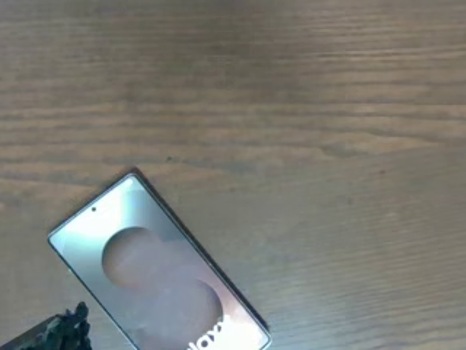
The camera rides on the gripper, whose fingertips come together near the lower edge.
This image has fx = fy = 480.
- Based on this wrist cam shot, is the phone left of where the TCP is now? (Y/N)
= Y
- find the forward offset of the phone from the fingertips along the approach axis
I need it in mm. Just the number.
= 208
